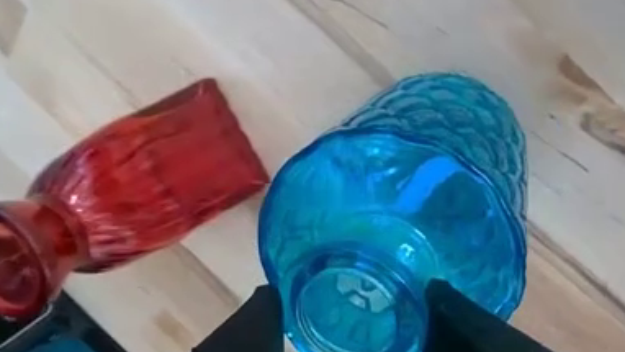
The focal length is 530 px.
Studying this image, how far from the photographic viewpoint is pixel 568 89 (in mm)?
180

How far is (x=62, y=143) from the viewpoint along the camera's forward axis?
0.271 meters

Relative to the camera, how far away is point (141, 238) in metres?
0.174

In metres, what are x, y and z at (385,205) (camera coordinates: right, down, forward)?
(0.015, 0.006, 0.107)

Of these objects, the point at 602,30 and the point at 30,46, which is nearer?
the point at 602,30

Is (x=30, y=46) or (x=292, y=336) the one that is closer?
(x=292, y=336)

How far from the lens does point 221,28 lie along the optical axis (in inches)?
8.61

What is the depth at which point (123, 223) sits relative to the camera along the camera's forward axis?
169mm

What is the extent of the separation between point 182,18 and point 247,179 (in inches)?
2.82

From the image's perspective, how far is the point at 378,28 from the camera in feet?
0.645

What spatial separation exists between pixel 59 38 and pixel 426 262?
8.60 inches

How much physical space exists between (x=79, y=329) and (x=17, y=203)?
0.630 feet

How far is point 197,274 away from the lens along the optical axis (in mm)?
267

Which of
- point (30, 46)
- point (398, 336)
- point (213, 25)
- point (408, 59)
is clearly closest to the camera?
point (398, 336)

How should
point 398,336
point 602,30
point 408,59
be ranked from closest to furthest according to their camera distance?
point 398,336 < point 602,30 < point 408,59

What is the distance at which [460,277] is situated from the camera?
108mm

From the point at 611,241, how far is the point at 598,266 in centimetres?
1.1

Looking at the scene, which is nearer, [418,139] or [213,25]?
[418,139]

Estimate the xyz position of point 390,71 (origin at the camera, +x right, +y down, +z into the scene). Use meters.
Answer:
(0.028, -0.038, 0.200)

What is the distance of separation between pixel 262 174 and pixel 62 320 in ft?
0.559

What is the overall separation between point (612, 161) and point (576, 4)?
0.176 ft

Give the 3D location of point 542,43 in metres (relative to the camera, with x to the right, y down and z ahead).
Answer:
(0.075, -0.043, 0.179)

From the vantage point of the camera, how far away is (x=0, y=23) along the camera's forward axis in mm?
260
